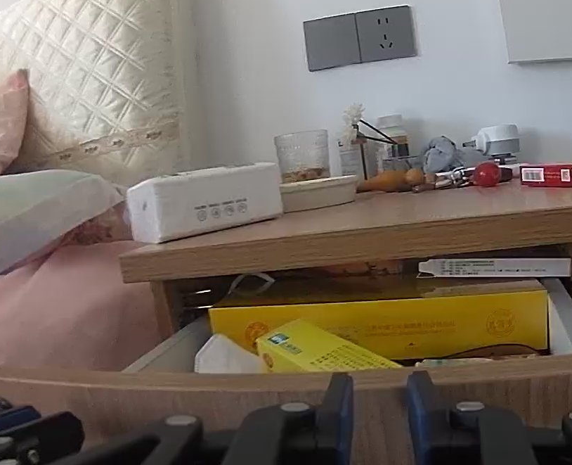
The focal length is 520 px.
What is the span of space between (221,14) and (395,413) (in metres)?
0.83

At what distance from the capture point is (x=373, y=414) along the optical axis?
0.486 feet

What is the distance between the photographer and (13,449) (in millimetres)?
157

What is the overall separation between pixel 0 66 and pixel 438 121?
795mm

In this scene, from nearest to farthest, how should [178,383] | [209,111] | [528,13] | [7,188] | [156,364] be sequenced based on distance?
[178,383]
[156,364]
[7,188]
[528,13]
[209,111]

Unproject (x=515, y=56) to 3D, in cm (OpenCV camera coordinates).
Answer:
(33.6, -27.1, 70.3)

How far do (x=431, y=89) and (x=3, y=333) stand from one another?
0.67 m

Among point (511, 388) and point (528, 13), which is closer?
point (511, 388)

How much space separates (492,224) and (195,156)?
0.57 metres

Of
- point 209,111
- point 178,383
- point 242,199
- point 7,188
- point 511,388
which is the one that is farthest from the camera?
point 209,111

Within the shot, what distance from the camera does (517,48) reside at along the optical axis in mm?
699

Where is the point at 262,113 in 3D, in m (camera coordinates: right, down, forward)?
(-0.042, -0.195, 0.847)

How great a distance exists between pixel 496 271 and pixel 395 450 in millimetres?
295

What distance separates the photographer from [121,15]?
0.76 m

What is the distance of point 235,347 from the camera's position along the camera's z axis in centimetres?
38.8

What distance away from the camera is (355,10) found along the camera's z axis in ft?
2.56

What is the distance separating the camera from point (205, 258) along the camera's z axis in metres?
0.41

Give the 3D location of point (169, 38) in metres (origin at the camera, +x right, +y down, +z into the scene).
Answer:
(-0.193, -0.304, 0.775)

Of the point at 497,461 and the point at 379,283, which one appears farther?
the point at 379,283

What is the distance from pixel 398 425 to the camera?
146 mm

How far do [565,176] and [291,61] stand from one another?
20.18 inches

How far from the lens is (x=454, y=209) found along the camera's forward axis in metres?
0.39

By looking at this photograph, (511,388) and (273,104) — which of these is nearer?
(511,388)
